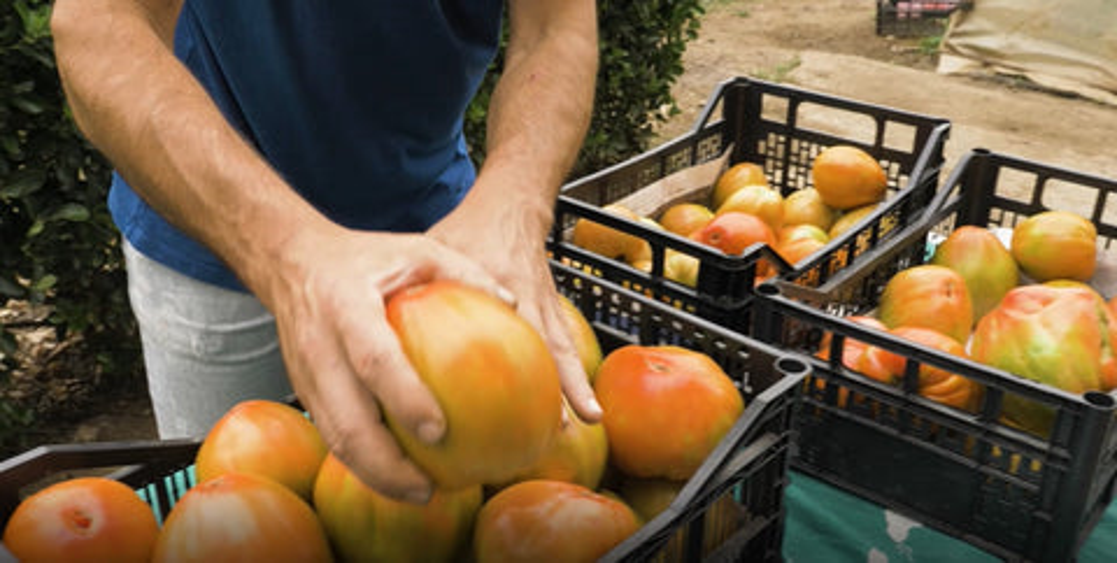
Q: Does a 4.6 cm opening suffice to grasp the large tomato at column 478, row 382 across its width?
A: No
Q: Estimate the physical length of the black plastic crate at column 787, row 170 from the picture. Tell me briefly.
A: Approximately 51 cm.
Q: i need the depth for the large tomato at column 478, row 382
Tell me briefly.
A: Somewhere near 82 cm.
